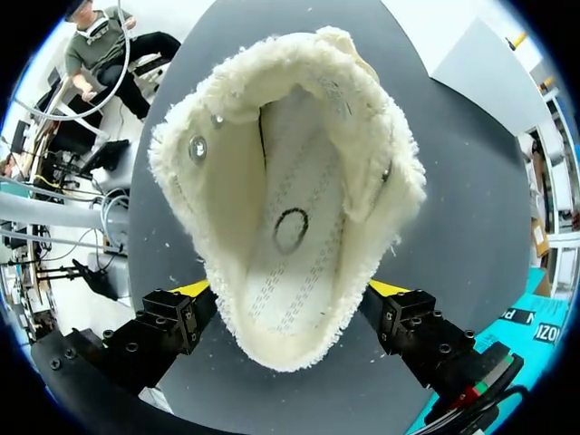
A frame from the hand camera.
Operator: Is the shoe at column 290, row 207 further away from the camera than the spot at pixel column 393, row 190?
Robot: yes
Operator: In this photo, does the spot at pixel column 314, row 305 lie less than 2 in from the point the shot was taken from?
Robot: no
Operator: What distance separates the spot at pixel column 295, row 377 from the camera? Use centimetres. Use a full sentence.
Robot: The spot at pixel column 295, row 377 appears at a camera distance of 13.3 cm.
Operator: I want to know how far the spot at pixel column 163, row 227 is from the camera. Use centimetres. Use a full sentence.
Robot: In this image, the depth of the spot at pixel column 163, row 227 is roughly 14.7 cm.
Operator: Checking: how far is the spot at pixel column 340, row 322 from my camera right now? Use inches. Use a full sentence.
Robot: The spot at pixel column 340, row 322 has a depth from the camera of 3.5 in.
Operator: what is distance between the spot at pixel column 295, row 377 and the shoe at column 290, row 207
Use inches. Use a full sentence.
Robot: The segment joining the spot at pixel column 295, row 377 and the shoe at column 290, row 207 has a length of 6.3 in.
